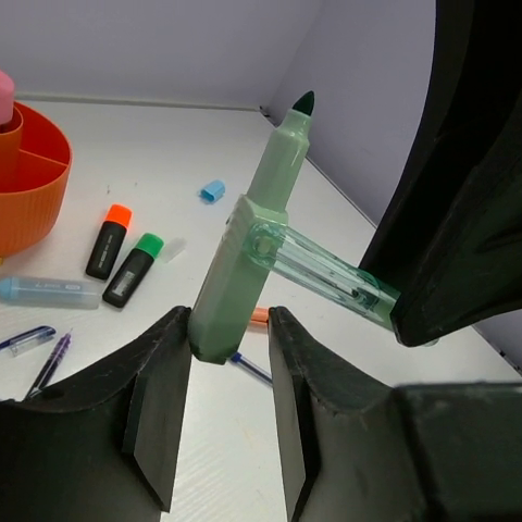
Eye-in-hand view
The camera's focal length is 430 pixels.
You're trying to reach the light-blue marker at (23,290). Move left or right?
Left
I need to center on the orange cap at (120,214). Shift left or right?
Left
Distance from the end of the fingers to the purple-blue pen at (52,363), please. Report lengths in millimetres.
256 millimetres
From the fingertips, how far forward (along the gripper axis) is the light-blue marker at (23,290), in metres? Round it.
0.14 metres
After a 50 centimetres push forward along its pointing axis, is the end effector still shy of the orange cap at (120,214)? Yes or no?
No
